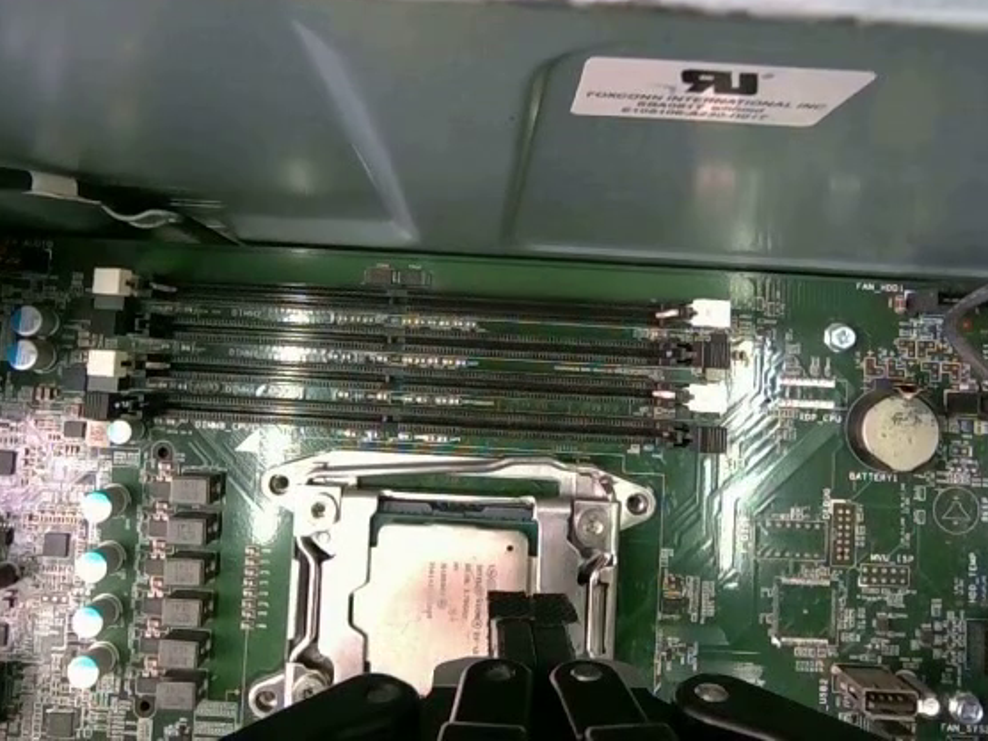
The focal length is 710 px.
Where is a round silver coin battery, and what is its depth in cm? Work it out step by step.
Position in the image: (889, 432)
Opposite edges: (847, 421), (941, 437)
Size in the image = sqrt((941 - 847)^2 + (437 - 421)^2) = 95 px
Real size: about 2.3 cm
Distance from the camera = focal length * real size / size in the image = 710 * 2.3 / 95 = 17.2 cm
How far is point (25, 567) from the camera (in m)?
0.185
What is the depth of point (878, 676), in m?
0.176
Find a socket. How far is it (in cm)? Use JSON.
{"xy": [461, 571], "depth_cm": 17.6}
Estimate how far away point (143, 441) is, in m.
0.187
